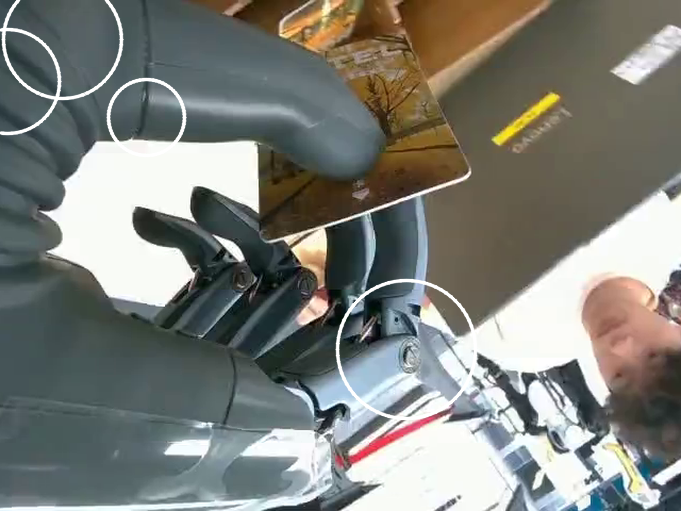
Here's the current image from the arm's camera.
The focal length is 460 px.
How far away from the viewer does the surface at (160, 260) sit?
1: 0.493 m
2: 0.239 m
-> 1: 0.493 m
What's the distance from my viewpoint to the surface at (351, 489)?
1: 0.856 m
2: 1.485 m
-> 2: 1.485 m
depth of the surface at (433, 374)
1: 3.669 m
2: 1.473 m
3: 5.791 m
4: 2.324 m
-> 1: 3.669 m
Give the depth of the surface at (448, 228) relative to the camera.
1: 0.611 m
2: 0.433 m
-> 2: 0.433 m
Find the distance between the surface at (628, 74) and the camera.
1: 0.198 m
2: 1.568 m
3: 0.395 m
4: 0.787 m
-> 3: 0.395 m
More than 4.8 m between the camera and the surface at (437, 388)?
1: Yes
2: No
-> 2: No
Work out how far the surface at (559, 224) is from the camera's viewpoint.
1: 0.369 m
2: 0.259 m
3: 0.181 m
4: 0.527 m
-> 1: 0.369 m
